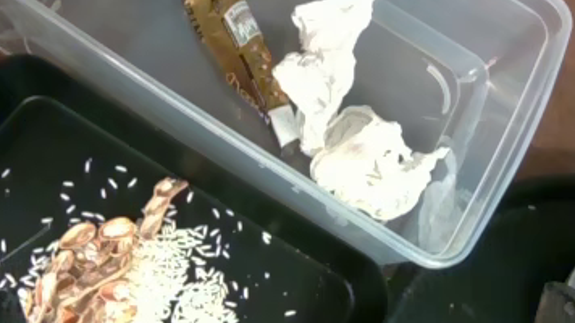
Say how far the tool tip is from the black tray @ (31, 134). (Unit: cm) No need to be exact. Say it as you would aloud.

twenty-nine centimetres

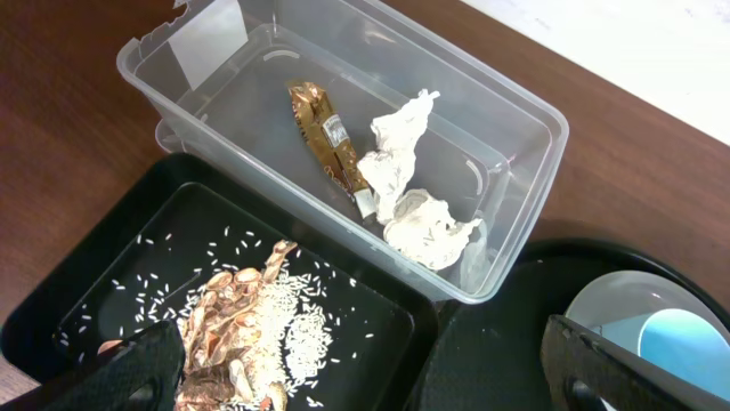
Say how far the tool tip is from the black tray @ (186, 201). (Unit: cm) No need to be exact. Say it as you would aloud.

twenty-nine centimetres

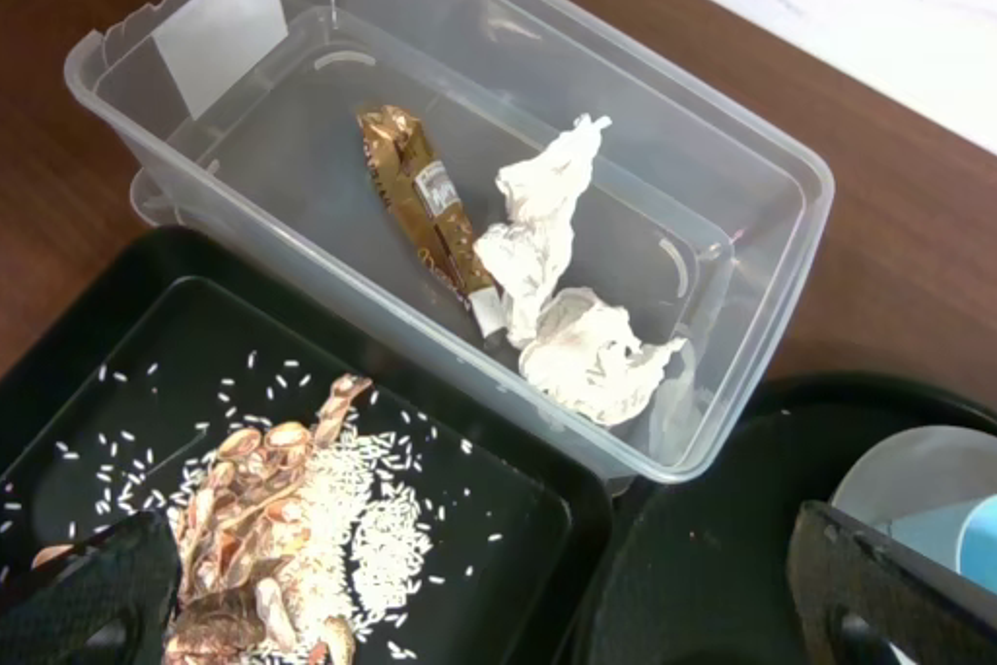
Say how far the tool tip is from the black tray @ (183, 308). (Unit: cm) No need to be exact. Say it as you would aloud.

twenty-nine centimetres

